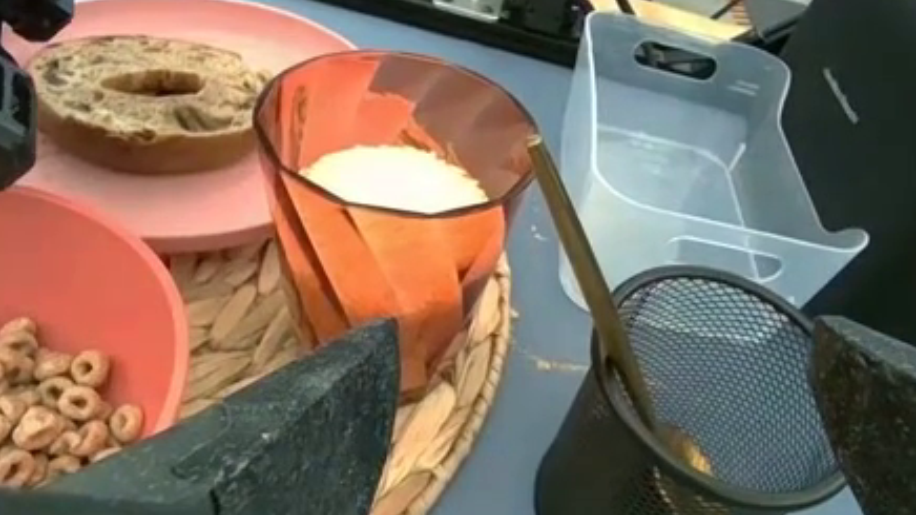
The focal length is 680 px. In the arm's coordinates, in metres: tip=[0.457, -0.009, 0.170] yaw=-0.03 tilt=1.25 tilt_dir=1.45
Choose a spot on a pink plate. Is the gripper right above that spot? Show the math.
Pink plate: at (194, 211)
Going straight down, the gripper lands: below the picture
Offset right in the picture ≈ -0.138 m
Offset up in the picture ≈ 0.169 m
Picture right, in the arm's axes = (cos(yaw), sin(yaw)) = (cos(-0.03), sin(-0.03)) = (1.000, -0.030)
Picture up, in the arm's axes = (-sin(yaw), cos(yaw)) = (0.030, 1.000)
Move = offset right * picture right + offset up * picture up = -0.138 * (1.000, -0.030) + 0.169 * (0.030, 1.000) = (-0.133, 0.173) m
Goal = tip + move = (0.457, -0.009) + (-0.133, 0.173) = (0.324, 0.164) m
Length of the move = sqrt((-0.133)^2 + 0.173^2) = 0.218 m
Lined up (within 0.02 m)? 0.218 >= 0.02, so no
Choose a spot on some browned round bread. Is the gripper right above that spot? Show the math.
Browned round bread: at (148, 99)
Going straight down, the gripper lands: below the picture
Offset right in the picture ≈ -0.174 m
Offset up in the picture ≈ 0.213 m
Picture right, in the arm's axes = (cos(yaw), sin(yaw)) = (cos(-0.03), sin(-0.03)) = (1.000, -0.030)
Picture up, in the arm's axes = (-sin(yaw), cos(yaw)) = (0.030, 1.000)
Move = offset right * picture right + offset up * picture up = -0.174 * (1.000, -0.030) + 0.213 * (0.030, 1.000) = (-0.168, 0.218) m
Goal = tip + move = (0.457, -0.009) + (-0.168, 0.218) = (0.289, 0.209) m
Length of the move = sqrt((-0.168)^2 + 0.218^2) = 0.275 m
Lined up (within 0.02 m)? 0.275 >= 0.02, so no
